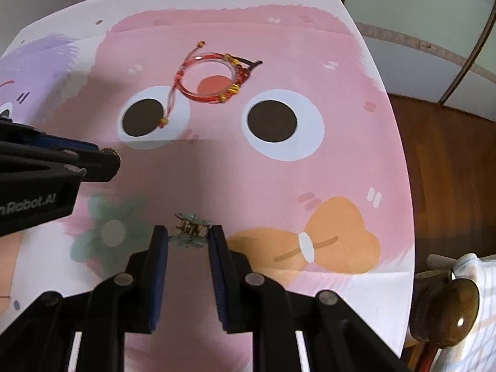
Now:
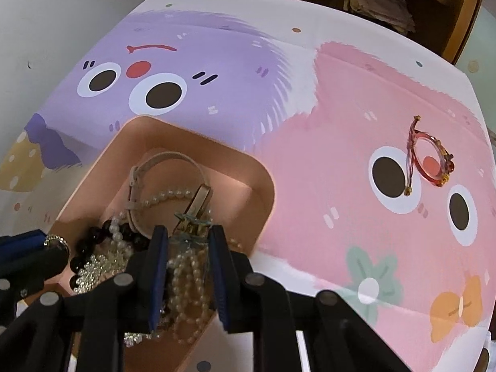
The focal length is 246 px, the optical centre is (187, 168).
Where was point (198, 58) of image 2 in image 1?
[24, 82]
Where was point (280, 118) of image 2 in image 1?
[55, 108]
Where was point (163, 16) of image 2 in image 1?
[16, 54]
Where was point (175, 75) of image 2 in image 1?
[9, 103]
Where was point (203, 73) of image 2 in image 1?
[23, 94]
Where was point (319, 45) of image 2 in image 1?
[112, 26]
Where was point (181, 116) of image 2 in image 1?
hidden
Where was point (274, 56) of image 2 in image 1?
[69, 56]
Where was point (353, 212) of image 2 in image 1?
hidden
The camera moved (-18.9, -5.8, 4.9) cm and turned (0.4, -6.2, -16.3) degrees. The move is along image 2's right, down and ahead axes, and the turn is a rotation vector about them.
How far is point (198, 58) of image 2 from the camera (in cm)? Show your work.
Match in image 1: (24, 82)
Lens distortion: too large to triangulate
Depth ≈ 28.2 cm
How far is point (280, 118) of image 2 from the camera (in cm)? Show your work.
Match in image 1: (55, 108)
Lens distortion: too large to triangulate
Depth ≈ 22.0 cm
